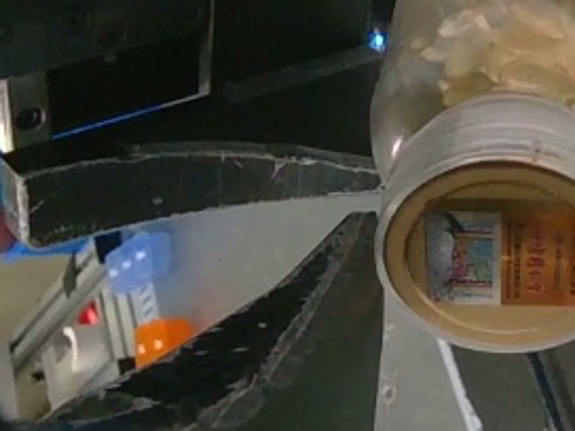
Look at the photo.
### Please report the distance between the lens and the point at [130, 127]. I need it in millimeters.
212 millimeters.

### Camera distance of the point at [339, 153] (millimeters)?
206 millimeters.

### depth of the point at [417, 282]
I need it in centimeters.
11.1 centimeters.

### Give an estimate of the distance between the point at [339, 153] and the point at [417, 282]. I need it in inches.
3.8 inches.

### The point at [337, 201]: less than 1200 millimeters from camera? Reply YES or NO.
YES.

